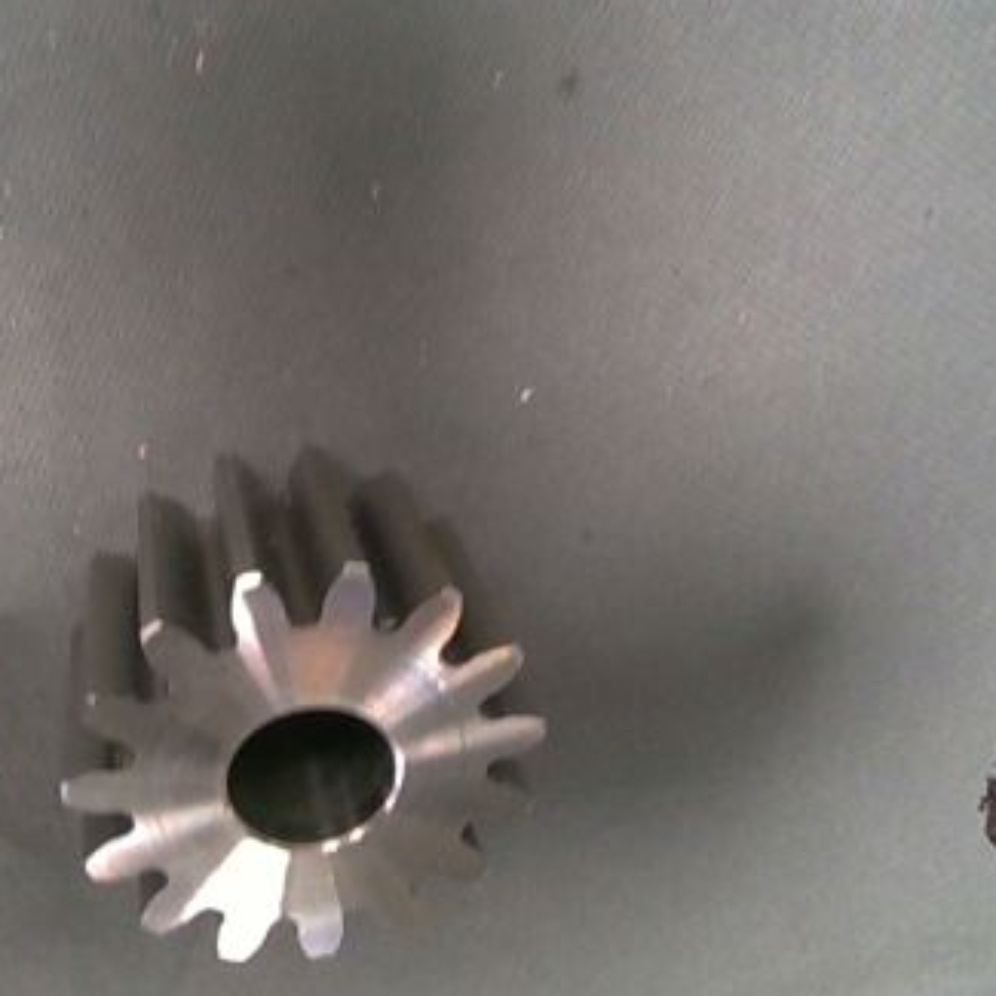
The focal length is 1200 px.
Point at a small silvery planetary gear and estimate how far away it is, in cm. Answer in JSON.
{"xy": [292, 681], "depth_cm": 9.8}
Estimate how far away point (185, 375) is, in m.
0.11
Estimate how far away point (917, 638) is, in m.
0.14
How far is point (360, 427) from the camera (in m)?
0.12
